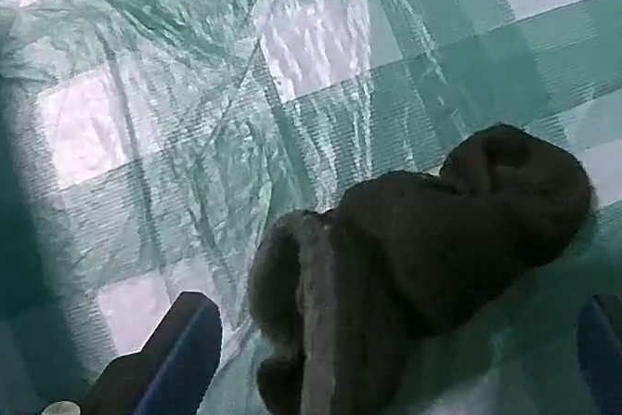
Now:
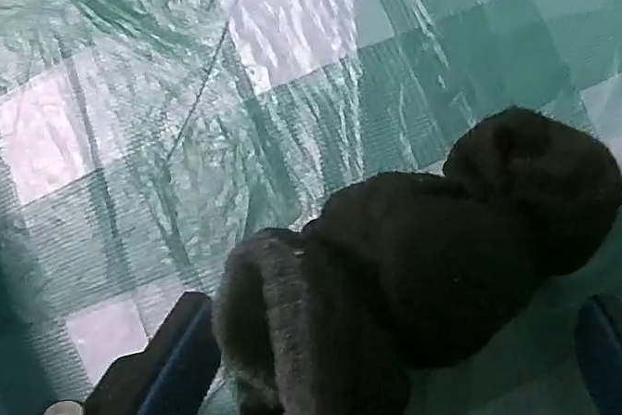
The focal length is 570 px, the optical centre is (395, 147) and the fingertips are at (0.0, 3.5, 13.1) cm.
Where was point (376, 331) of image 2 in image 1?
[384, 298]
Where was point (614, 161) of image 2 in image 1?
[585, 173]
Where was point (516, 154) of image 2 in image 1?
[501, 163]
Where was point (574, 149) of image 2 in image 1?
[550, 161]
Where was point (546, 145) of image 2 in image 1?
[526, 157]
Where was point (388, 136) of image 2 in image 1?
[394, 143]
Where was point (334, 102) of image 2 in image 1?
[349, 113]
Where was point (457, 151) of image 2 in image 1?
[451, 158]
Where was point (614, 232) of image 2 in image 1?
[582, 233]
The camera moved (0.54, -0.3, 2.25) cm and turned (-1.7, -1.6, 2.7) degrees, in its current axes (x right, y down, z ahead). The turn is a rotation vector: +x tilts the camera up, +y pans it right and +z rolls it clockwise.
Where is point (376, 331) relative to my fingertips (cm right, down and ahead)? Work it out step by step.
Match in image 1: (384, 298)
Lens distortion: small
Without the rotation = (384, 298) rotated by (1.7, 1.6, -2.7) degrees = (407, 280)
Parallax in y = 280 - 331 = -51 px
Pixels from centre = 280 - 147 = 133 px
Depth = (focal length × move down - pixels from centre × move ahead) / parallax = (570 × (-0.3) - 133 × 2.25) / (-51) = (-171 - 299.25) / (-51) = -470.25 / (-51) = 9.2 cm
Right of the camera = (x - centre x) × depth / focal length = (376 - 395) × 9.2 / 570 = -0.3 cm
Down from the camera = (y - centre y) × depth / focal length = (331 - 147) × 9.2 / 570 = 3.0 cm
From the fingertips = (right, down, depth) - fingertips = (-0.3, 3.0, 9.2) - (0.0, 3.5, 13.1) = (-0.3, -0.5, -3.9) cm
Between the fingers? maybe
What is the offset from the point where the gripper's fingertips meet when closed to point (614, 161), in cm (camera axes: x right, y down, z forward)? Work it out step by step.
Match in image 1: (585, 173)
Lens distortion: small
Without the rotation = (585, 173) rotated by (1.7, 1.6, -2.7) degrees = (603, 147)
Parallax in y = 147 - 161 = -14 px
Pixels from centre = 147 - 147 = 0 px
Depth = (focal length × move down - pixels from centre × move ahead) / parallax = (570 × (-0.3) - 0 × 2.25) / (-14) = (-171 - 0) / (-14) = -171 / (-14) = 12.2 cm
Right of the camera ≈ 4.9 cm
Down from the camera ≈ 0.3 cm
From the fingertips = (right, down, depth) - fingertips = (4.9, 0.3, 12.2) - (0.0, 3.5, 13.1) = (4.9, -3.2, -0.9) cm
Between the fingers? no
